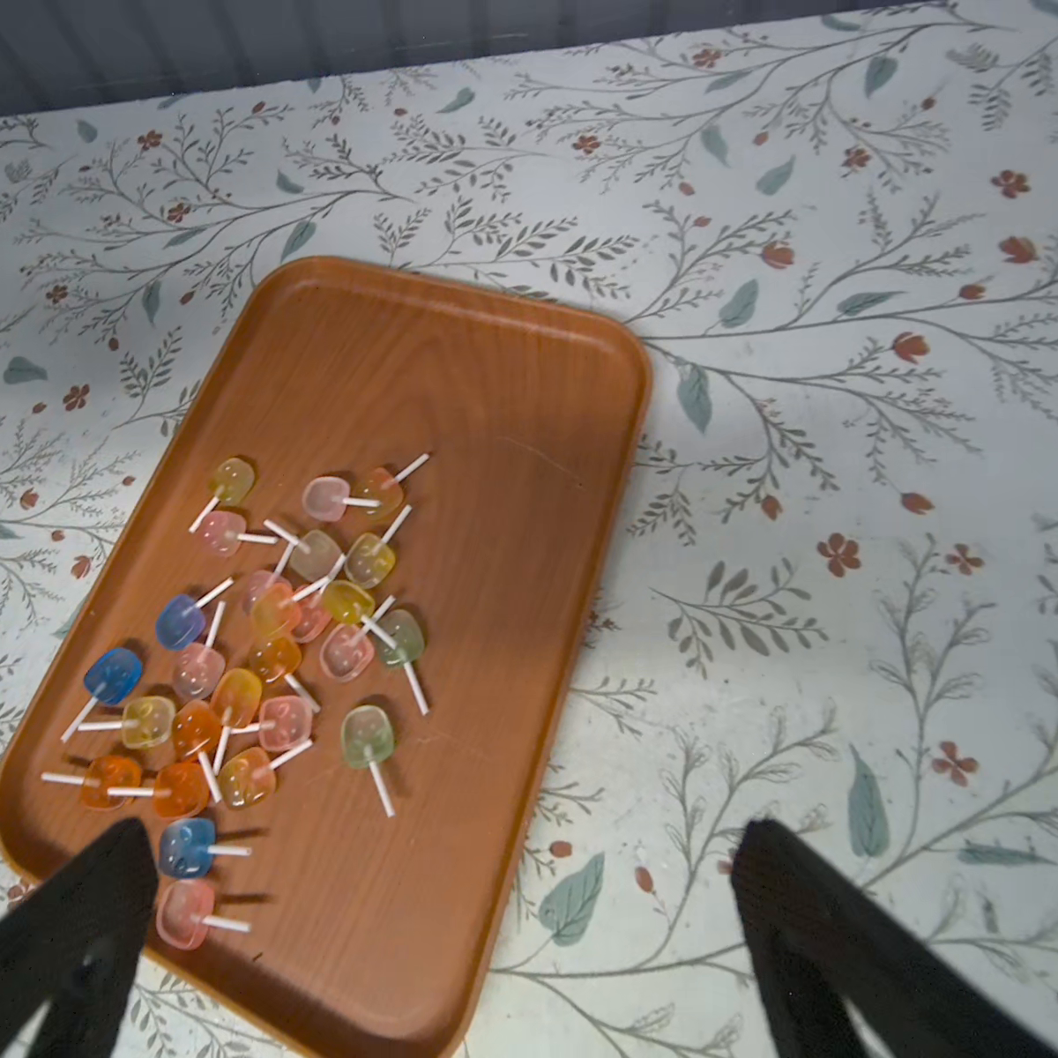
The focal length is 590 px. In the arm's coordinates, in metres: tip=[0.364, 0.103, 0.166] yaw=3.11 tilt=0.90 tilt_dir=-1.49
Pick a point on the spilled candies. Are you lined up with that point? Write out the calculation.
Spilled candies: pixel (264, 640)
Going straight down, the gripper lands at: (508, 831)
Gap right in the image: about -0.104 m
Gap up in the image: about 0.070 m
Image right, in the arm's axes = (cos(yaw), sin(yaw)) = (cos(3.11), sin(3.11)) = (-1.000, 0.032)
Image up, in the arm's axes = (-sin(yaw), cos(yaw)) = (-0.032, -1.000)
Move = gap right * image right + gap up * image up = -0.104 * (-1.000, 0.032) + 0.070 * (-0.032, -1.000) = (0.102, -0.073) m
Goal = tip + move = (0.364, 0.103) + (0.102, -0.073) = (0.466, 0.030) m
Length of the move = sqrt(0.102^2 + (-0.073)^2) = 0.125 m
Lined up (within 0.02 m)? 0.125 >= 0.02, so no
